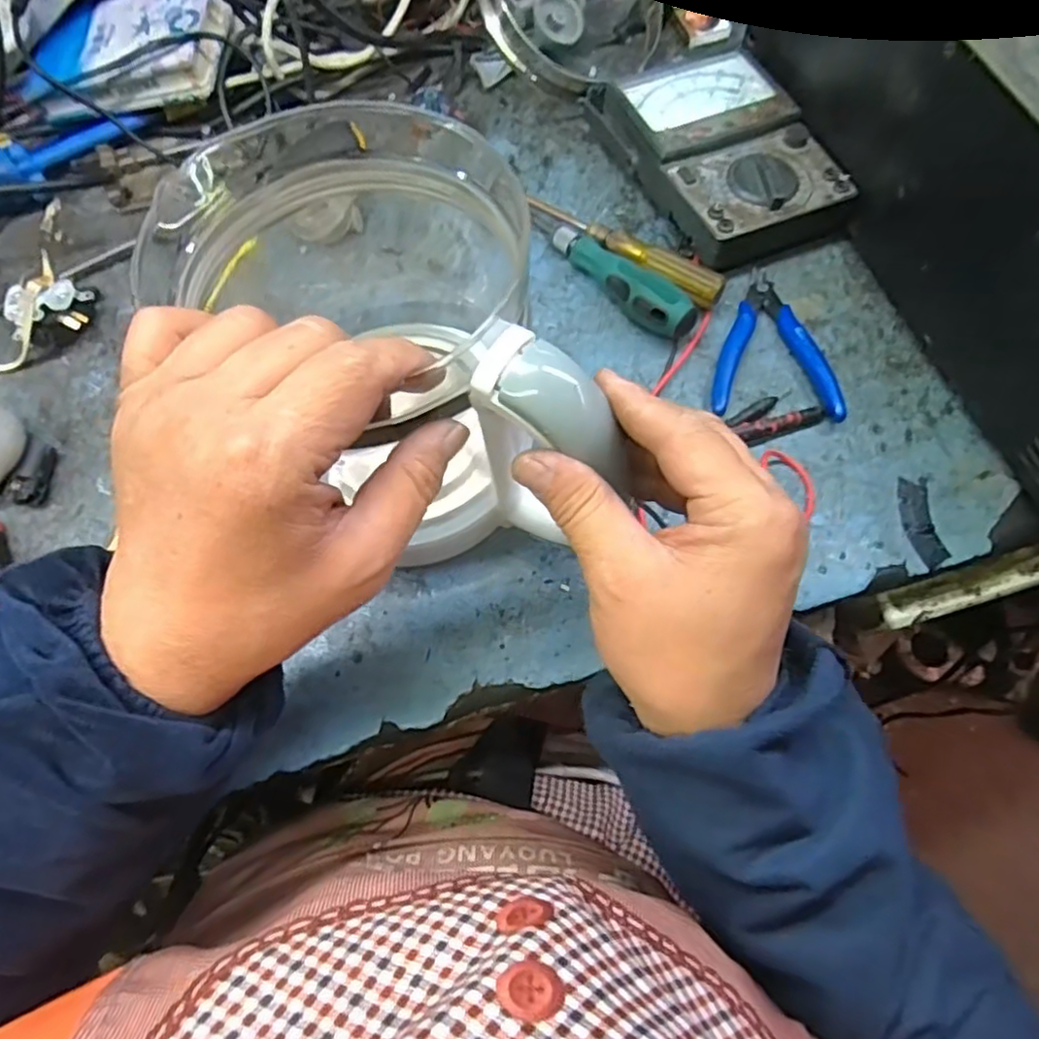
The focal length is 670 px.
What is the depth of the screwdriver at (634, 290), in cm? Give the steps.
Opposite edges: (552, 234), (691, 330)
Actual span across the view ≈ 11.3 cm
Span in pixels = √((691 - 552)² + (330 - 234)²) = 169 px
Depth = focal length · actual span / span in pixels = 670 · 11.3 / 169 = 44.8 cm
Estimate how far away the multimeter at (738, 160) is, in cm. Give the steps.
Opposite edges: (653, 70), (802, 245)
Actual span across the view ≈ 16.5 cm
Span in pixels = √((802 - 653)² + (245 - 70)²) = 230 px
Depth = focal length · actual span / span in pixels = 670 · 16.5 / 230 = 48.1 cm
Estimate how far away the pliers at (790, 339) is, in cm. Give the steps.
Opposite edges: (752, 284), (842, 421)
Actual span across the view ≈ 10.7 cm
Span in pixels = √((842 - 752)² + (421 - 284)²) = 164 px
Depth = focal length · actual span / span in pixels = 670 · 10.7 / 164 = 43.7 cm
